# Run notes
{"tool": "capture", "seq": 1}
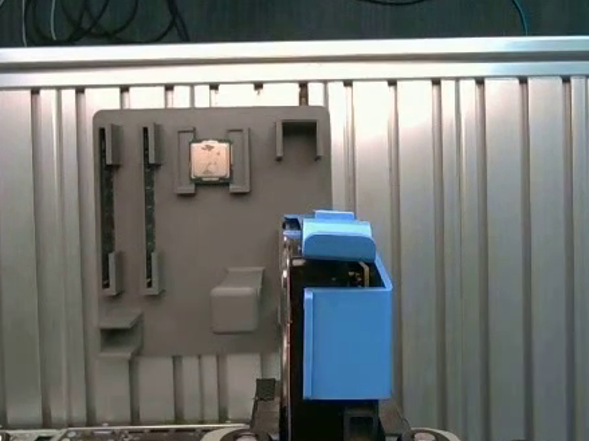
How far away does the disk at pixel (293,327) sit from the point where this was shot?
around 121 millimetres
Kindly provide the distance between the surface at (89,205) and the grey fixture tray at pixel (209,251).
around 116 millimetres
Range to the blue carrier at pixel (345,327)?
around 116 millimetres
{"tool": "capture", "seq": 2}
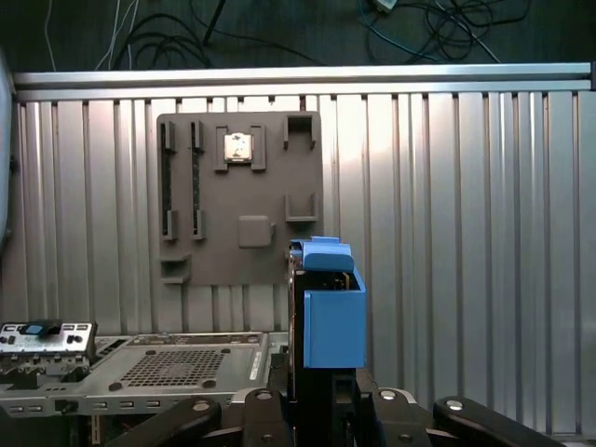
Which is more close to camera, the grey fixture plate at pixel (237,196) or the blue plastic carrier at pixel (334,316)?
the blue plastic carrier
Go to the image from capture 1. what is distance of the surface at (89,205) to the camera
around 472 millimetres
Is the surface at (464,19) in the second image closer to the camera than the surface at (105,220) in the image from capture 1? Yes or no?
no
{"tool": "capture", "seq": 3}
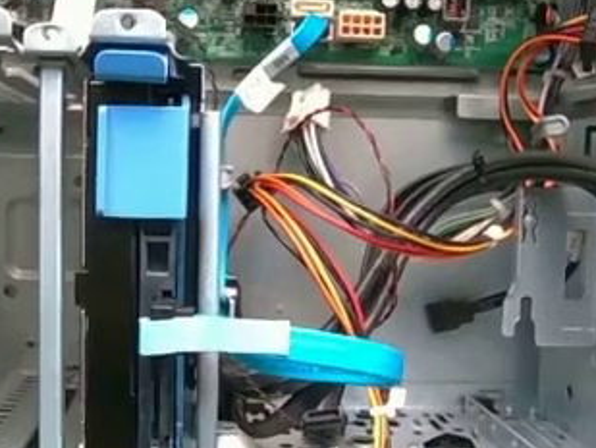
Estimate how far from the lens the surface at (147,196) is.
around 177 millimetres
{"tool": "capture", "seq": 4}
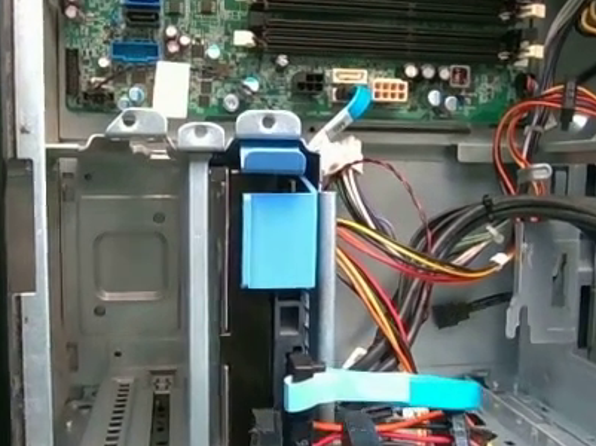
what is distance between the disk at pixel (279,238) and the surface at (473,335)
around 225 millimetres
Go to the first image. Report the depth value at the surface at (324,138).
around 466 millimetres
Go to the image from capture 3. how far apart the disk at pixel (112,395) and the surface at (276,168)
around 164 millimetres
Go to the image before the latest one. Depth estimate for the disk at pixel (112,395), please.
around 182 millimetres
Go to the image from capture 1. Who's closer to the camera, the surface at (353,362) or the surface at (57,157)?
the surface at (353,362)
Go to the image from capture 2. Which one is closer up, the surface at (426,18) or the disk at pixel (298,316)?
the disk at pixel (298,316)
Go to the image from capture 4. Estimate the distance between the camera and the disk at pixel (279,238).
around 160 millimetres
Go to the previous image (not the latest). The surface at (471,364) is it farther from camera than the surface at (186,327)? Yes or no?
yes
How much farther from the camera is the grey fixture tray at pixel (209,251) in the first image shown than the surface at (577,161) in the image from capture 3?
197 millimetres
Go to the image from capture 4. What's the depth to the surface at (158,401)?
around 267 millimetres
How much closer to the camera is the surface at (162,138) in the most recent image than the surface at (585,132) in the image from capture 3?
155 millimetres
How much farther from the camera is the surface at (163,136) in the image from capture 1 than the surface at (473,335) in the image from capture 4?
111 millimetres
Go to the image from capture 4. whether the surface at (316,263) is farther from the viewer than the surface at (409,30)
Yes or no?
no
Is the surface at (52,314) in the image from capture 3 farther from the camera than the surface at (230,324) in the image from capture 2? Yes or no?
no
